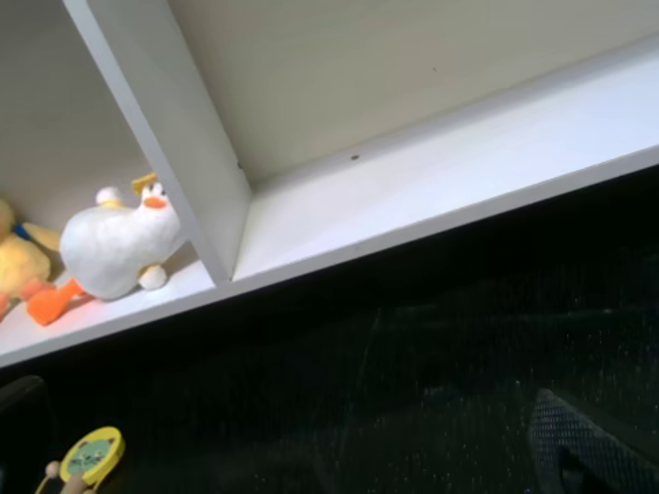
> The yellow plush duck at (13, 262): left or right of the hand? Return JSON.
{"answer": "left"}
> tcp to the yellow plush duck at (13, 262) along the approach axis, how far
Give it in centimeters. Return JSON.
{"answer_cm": 30.9}
